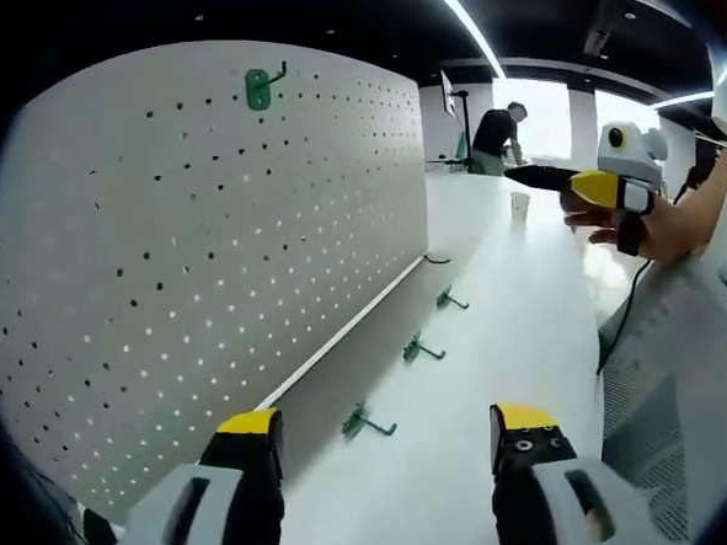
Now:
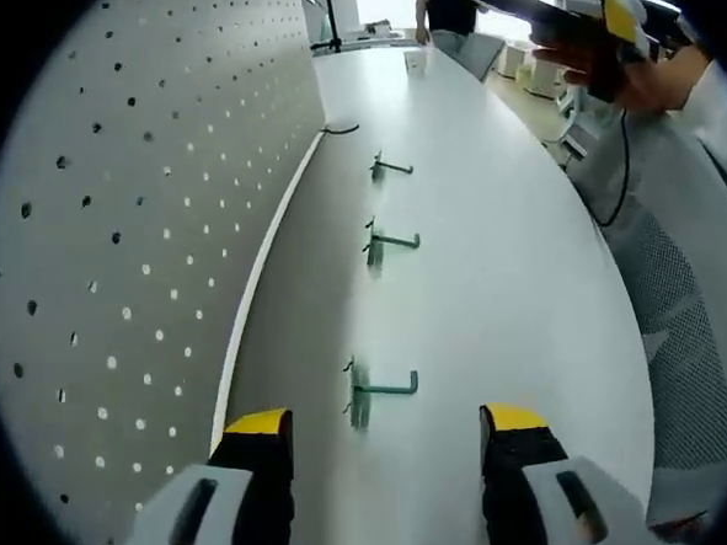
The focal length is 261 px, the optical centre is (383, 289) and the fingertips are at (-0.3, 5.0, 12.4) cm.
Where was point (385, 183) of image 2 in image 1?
[444, 311]
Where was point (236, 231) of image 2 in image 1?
[309, 312]
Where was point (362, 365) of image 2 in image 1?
[368, 409]
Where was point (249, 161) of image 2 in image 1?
[342, 259]
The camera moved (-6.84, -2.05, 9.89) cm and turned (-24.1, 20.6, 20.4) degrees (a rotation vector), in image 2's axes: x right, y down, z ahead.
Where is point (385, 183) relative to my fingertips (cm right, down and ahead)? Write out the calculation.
Match in image 1: (444, 311)
Lens distortion: small
With the camera's turn undone = (444, 311) rotated by (24.1, -20.6, -20.4) degrees = (334, 193)
Parallax in x = 334 − 385 = -51 px
Pixels from centre = 334 − 383 = -49 px
Depth = (focal length × move right − pixels from centre × move ahead) / parallax = (261 × (-6.84) − (-49) × 9.89) / (-51) = (-1785.24 − (-484.61)) / (-51) = -1300.63 / (-51) = 25.5 cm
Right of the camera ≈ 0.2 cm
Down from the camera ≈ -10.9 cm
From the fingertips = (right, down, depth) − fingertips = (0.2, -10.9, 25.5) − (-0.3, 5.0, 12.4) = (0.5, -15.9, 13.1) cm
Would the fingertips close on that exact spot? no
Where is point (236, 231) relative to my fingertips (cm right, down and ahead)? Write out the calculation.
Match in image 1: (309, 312)
Lens distortion: too large to triangulate
Depth ≈ 17.8 cm
Right of the camera ≈ -11.6 cm
Down from the camera ≈ -4.5 cm
From the fingertips = (right, down, depth) − fingertips = (-11.6, -4.5, 17.8) − (-0.3, 5.0, 12.4) = (-11.3, -9.5, 5.4) cm
Would the fingertips close on that exact spot? no
